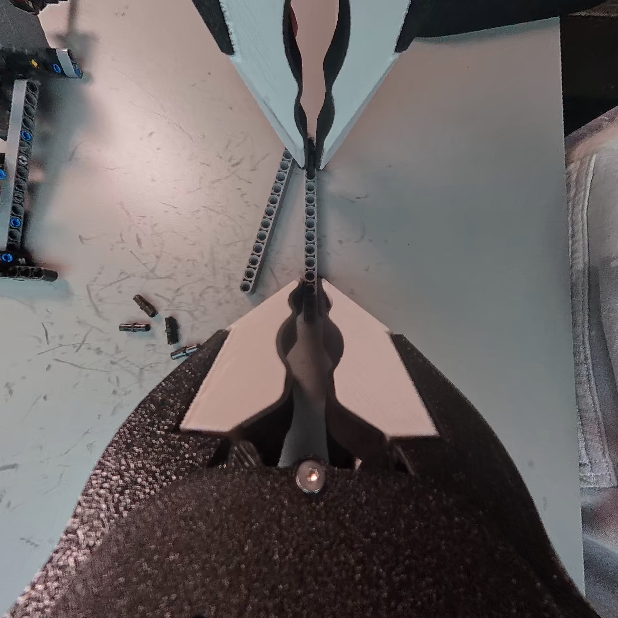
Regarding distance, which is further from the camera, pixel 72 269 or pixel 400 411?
pixel 72 269

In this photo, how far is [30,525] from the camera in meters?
0.14

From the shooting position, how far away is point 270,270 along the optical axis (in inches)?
6.22

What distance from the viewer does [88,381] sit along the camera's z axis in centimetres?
15.0

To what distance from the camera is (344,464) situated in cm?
13.6

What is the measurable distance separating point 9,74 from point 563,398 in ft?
1.25

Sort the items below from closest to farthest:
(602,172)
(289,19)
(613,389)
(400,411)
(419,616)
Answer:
(419,616) < (400,411) < (289,19) < (613,389) < (602,172)

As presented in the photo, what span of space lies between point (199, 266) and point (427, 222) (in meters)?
0.14

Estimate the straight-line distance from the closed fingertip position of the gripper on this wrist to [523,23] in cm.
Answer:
23.9

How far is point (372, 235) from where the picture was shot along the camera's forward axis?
6.26 inches

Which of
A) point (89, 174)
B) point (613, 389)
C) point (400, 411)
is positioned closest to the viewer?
point (400, 411)

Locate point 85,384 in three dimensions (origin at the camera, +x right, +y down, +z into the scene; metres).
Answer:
(-0.129, 0.044, 0.150)

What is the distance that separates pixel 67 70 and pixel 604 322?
1.190 feet

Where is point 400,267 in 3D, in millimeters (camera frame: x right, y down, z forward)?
(55, -25, 155)

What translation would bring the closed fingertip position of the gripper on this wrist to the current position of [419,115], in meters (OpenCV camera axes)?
(0.073, -0.114, 0.020)

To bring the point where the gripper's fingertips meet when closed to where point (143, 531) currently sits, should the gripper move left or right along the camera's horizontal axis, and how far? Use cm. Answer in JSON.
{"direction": "left", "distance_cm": 2.8}

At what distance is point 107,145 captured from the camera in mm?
179

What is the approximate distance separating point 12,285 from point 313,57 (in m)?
0.25

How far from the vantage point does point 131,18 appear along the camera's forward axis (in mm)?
198

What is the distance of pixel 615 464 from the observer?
12.3 centimetres

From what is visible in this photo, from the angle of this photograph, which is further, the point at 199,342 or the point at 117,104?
the point at 117,104

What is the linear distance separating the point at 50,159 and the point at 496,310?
304 mm

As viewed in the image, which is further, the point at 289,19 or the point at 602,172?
the point at 602,172

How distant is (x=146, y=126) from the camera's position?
0.18 m

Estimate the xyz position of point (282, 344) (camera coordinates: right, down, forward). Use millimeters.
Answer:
(-10, 14, 100)

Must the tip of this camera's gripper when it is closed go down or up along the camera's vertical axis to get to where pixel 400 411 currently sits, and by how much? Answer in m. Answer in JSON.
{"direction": "down", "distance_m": 0.042}
